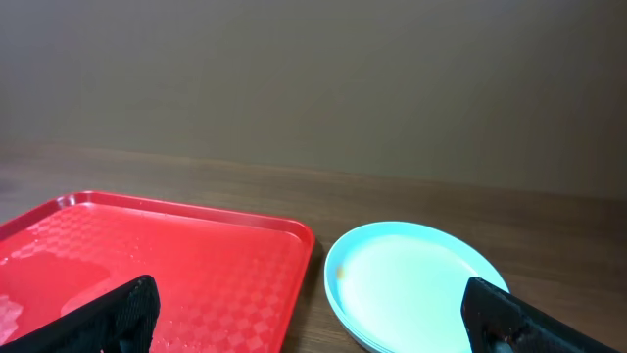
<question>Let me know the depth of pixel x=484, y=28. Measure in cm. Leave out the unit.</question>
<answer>47.3</answer>
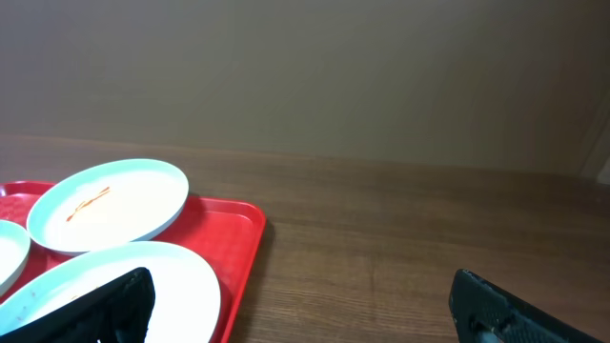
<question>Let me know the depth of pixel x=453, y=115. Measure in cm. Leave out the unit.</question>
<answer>55.1</answer>
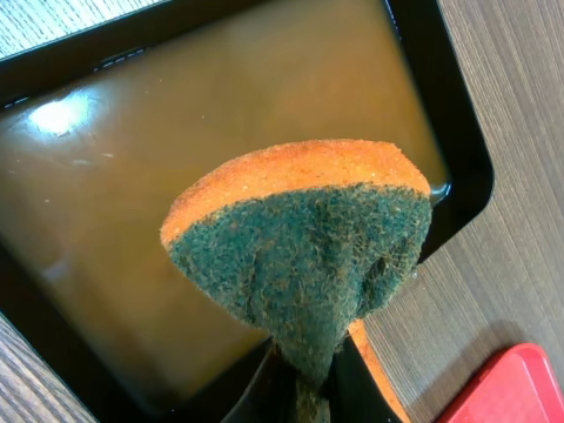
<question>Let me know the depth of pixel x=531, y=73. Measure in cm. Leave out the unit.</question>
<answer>31.8</answer>
